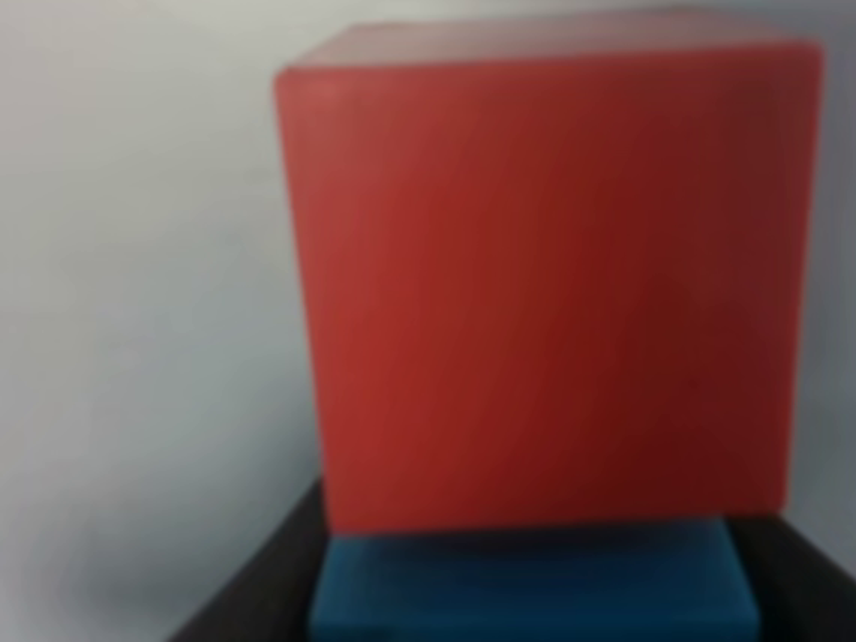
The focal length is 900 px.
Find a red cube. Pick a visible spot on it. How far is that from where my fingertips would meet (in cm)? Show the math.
Where the fingertips would meet: pixel (511, 519), depth ≈ 12.0 cm
Red cube: pixel (547, 284), depth ≈ 7.4 cm
Ahead = object depth − fingertip depth = 7.4 − 12.0 = -4.6 cm
Right of the fingertips ≈ 0.1 cm
Down from the fingertips ≈ -3.1 cm
Total distance = √(ahead² + right² + down²) = √((-4.6)² + 0.1² + (-3.1)²) = 5.5 cm
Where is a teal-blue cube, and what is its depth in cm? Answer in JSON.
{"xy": [532, 582], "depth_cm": 8.8}
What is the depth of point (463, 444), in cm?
7.8
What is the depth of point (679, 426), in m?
0.079
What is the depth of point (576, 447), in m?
0.079
